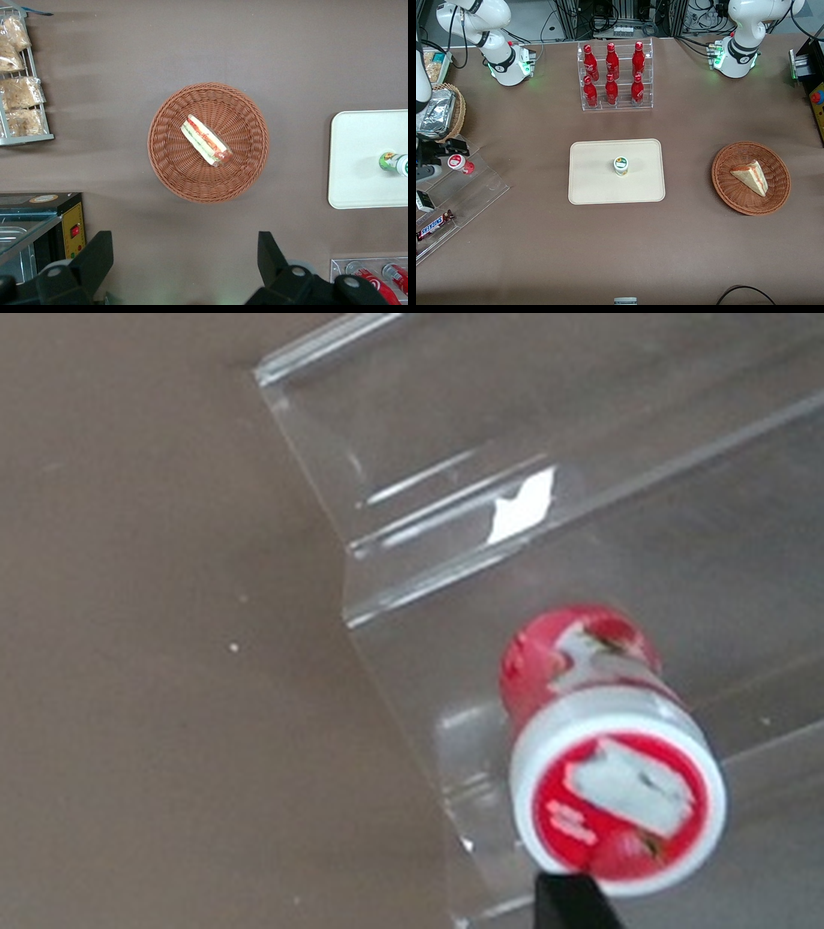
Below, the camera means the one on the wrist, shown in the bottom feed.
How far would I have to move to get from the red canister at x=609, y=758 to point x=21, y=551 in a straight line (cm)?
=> around 27.4 cm
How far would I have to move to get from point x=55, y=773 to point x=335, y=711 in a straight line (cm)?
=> around 13.0 cm
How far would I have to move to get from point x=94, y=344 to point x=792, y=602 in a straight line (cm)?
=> around 28.5 cm
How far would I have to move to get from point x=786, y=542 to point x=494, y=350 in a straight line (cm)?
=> around 12.9 cm
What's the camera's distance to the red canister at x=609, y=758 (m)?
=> around 0.313 m
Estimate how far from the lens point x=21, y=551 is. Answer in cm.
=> around 47.2 cm
